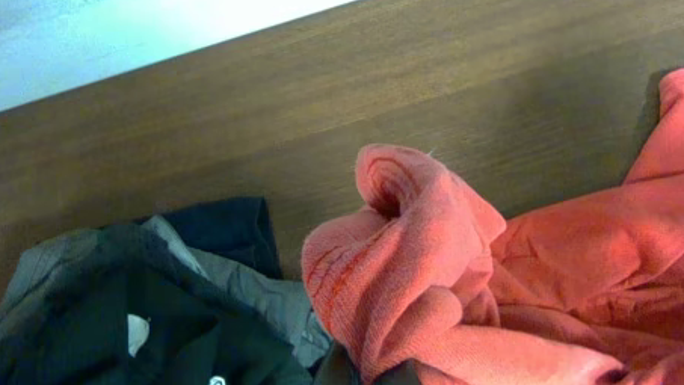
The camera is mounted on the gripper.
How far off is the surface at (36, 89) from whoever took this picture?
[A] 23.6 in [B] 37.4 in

A

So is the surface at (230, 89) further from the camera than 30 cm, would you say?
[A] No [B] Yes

B

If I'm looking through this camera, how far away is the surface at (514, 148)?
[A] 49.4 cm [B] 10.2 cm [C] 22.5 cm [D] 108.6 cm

A

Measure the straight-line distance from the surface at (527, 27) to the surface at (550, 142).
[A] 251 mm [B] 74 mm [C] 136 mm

C

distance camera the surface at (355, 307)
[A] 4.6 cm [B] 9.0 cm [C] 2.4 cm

B

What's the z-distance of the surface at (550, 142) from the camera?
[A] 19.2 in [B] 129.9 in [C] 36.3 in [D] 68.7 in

A

